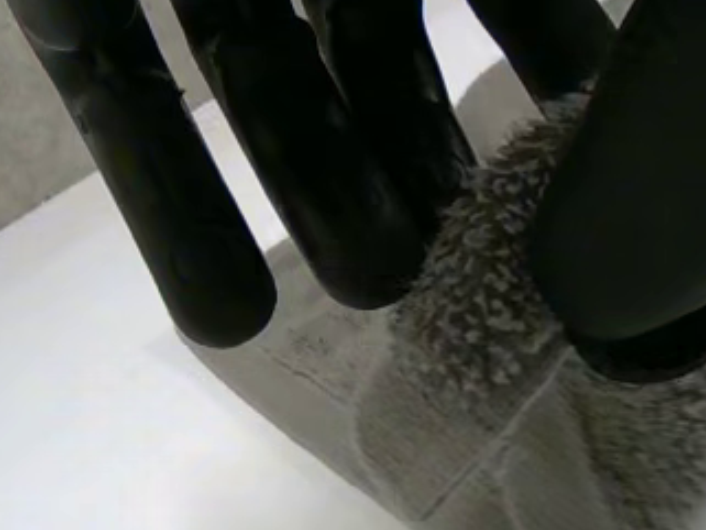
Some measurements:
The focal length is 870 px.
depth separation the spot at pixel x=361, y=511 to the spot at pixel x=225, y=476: 44mm
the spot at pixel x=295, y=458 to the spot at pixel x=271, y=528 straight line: 28mm
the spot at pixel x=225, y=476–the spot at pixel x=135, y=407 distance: 81mm
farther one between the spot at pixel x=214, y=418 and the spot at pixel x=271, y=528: the spot at pixel x=214, y=418
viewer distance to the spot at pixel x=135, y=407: 360mm
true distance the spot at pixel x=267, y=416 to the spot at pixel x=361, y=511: 70mm
